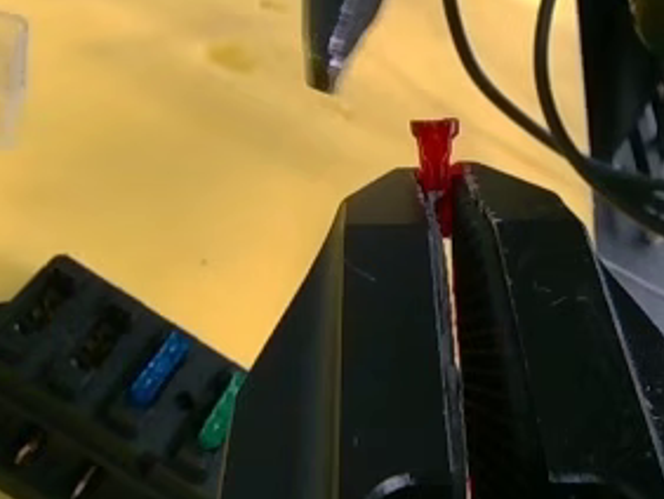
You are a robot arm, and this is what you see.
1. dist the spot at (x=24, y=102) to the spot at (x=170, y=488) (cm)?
approximately 14.0 centimeters
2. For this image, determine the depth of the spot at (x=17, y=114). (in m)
approximately 0.280 meters
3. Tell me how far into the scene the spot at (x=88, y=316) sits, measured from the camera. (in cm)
approximately 21.3 centimeters
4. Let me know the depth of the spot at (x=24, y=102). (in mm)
approximately 284 millimeters
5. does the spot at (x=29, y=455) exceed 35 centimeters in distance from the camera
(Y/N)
N
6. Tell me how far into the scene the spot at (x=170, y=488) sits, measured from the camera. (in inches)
approximately 7.9 inches
